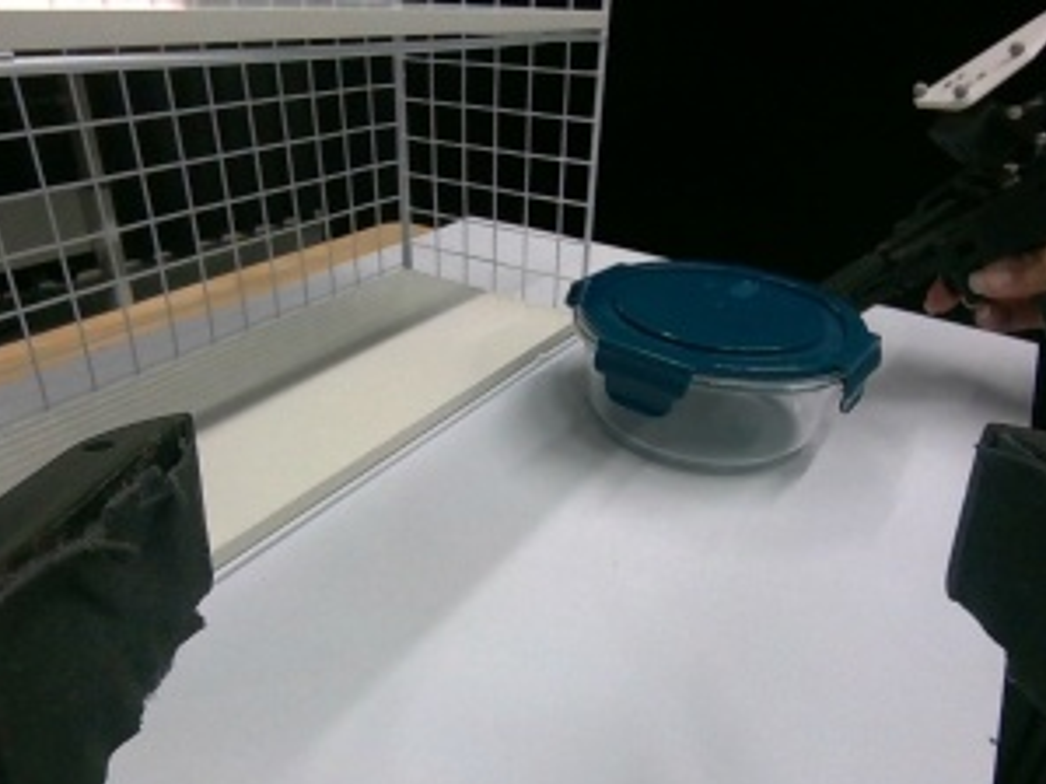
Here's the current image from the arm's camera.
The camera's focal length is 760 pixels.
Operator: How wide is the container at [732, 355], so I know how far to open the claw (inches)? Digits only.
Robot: 5.5
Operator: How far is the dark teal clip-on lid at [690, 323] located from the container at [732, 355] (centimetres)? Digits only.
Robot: 3.3
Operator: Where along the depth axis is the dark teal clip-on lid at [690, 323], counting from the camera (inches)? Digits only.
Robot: 15.0
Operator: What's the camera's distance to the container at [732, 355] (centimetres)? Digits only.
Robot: 35.7
